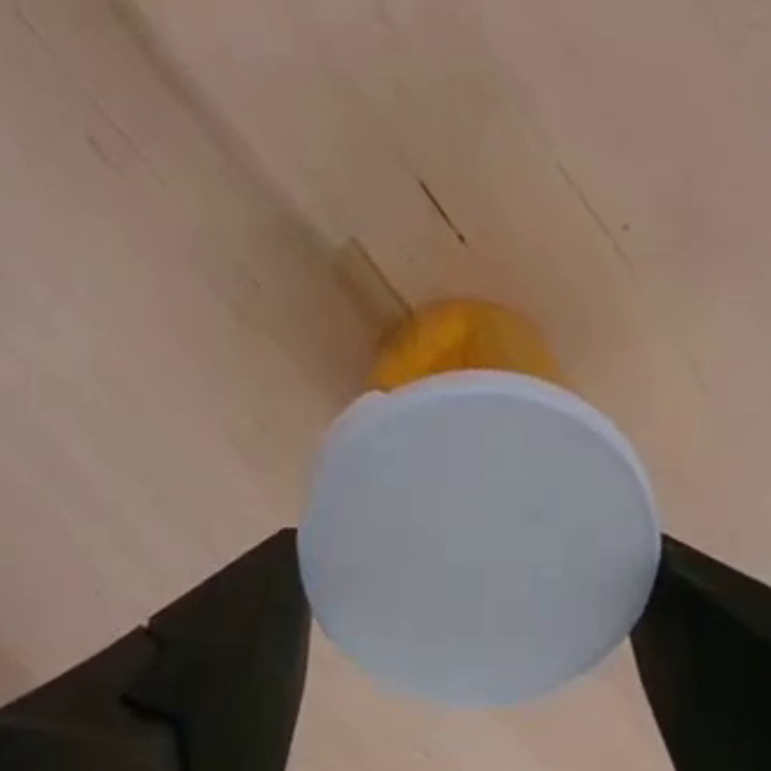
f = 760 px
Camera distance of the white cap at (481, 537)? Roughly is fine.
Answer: 9 centimeters.
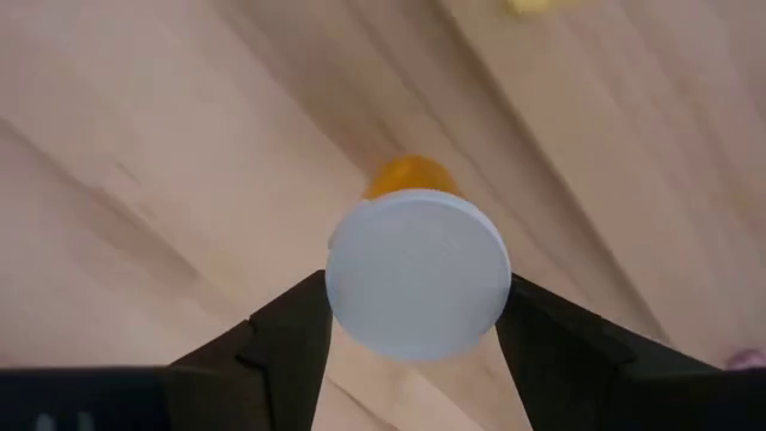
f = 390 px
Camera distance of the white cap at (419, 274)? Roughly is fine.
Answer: 9 centimeters.
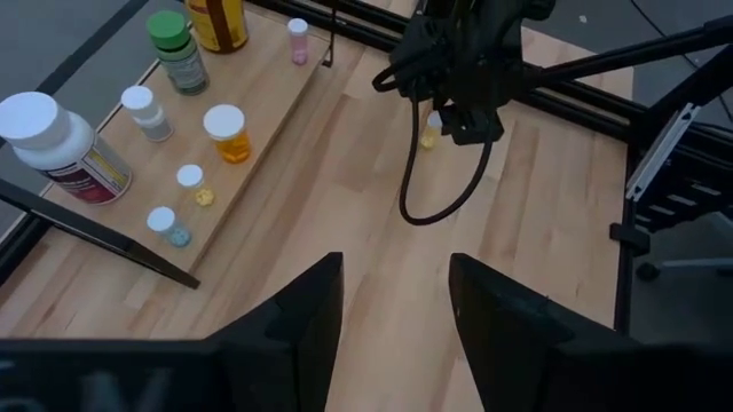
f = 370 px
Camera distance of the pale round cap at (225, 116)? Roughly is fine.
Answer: 42 centimeters.
